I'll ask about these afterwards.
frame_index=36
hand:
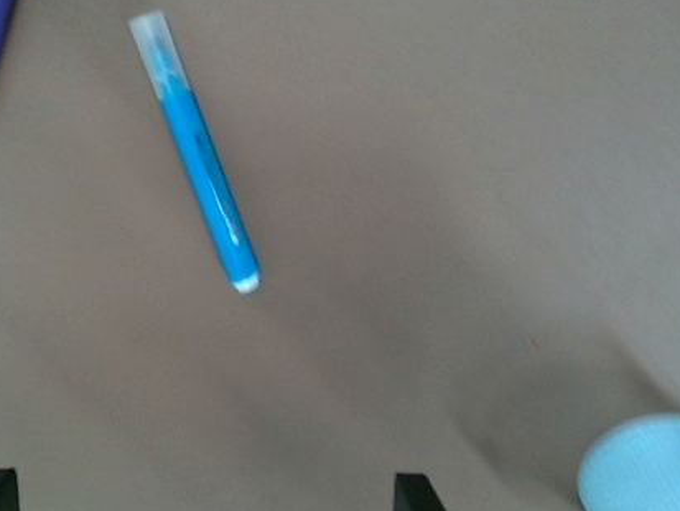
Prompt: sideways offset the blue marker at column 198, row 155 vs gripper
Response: 0.014 m to the left

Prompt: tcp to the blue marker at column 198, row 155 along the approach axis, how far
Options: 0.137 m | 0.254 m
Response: 0.137 m

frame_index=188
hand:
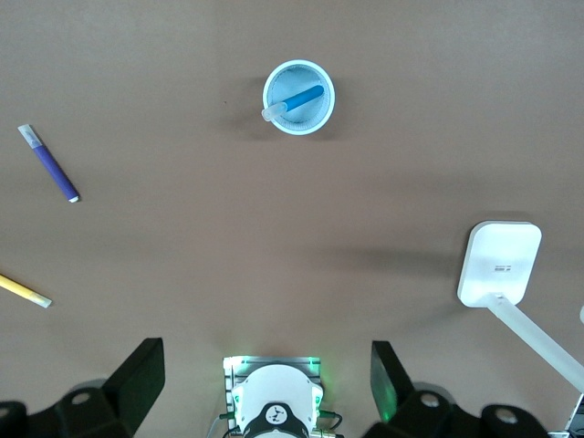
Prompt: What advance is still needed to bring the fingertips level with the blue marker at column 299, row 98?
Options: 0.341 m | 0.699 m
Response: 0.341 m

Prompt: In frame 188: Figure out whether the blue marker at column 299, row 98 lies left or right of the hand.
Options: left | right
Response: right

